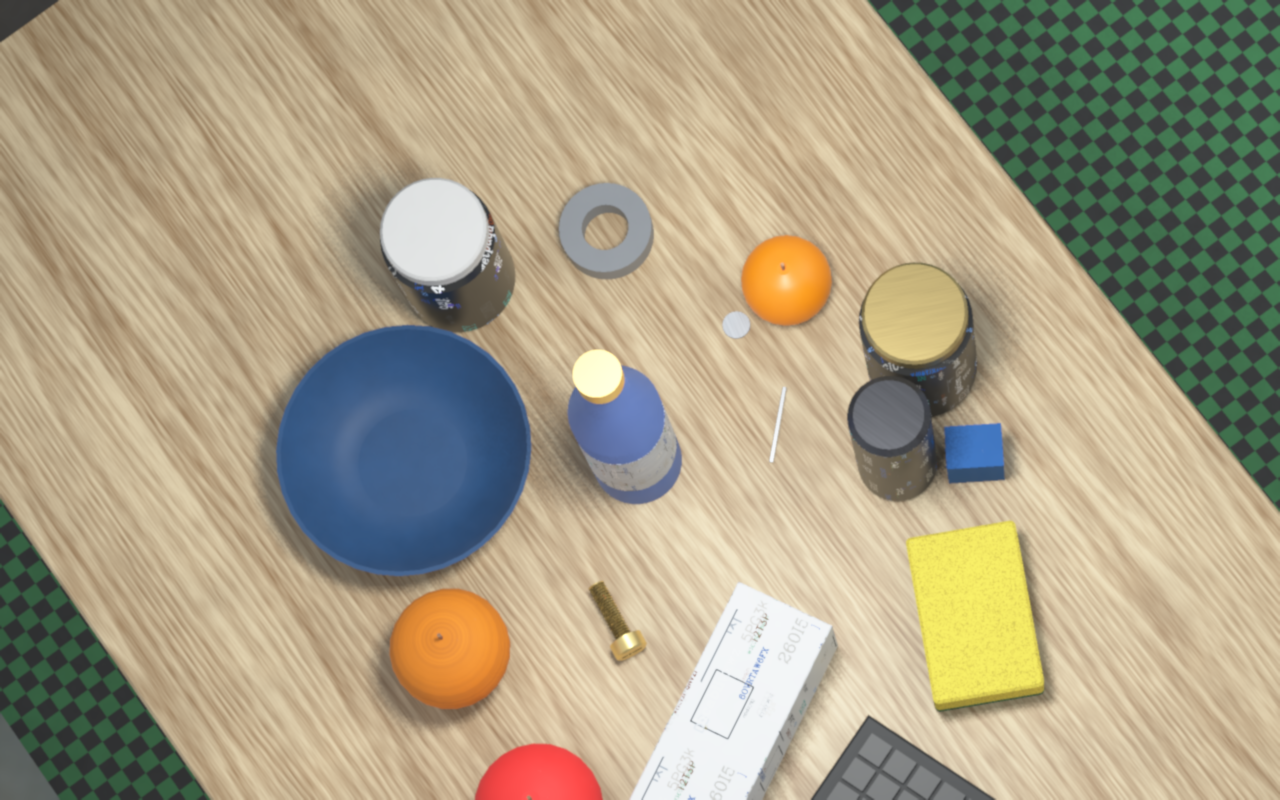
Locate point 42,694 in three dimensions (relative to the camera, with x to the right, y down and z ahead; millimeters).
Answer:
(-497, 245, 3283)

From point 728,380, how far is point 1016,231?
21.8 cm

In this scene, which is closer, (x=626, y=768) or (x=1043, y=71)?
(x=626, y=768)

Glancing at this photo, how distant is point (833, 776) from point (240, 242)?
1.816ft

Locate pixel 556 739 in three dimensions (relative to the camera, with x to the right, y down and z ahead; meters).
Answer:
(-0.055, 0.224, 2.600)

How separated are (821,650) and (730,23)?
459mm

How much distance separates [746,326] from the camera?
265.4cm

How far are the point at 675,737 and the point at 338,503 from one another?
0.29 m

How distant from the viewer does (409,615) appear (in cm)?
256.7

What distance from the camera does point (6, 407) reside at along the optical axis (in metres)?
2.70

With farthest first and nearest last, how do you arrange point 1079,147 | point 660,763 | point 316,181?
point 1079,147
point 316,181
point 660,763

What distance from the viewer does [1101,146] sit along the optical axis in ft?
10.83

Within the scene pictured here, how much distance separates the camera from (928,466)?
8.415ft

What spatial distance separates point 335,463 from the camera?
2655 millimetres

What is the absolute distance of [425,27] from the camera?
2.73 m

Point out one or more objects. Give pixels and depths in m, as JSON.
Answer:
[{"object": "jar", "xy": [920, 333], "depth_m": 2.500}, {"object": "can", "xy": [893, 438], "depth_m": 2.488}]

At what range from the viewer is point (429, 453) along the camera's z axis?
2654 mm

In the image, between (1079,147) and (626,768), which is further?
(1079,147)
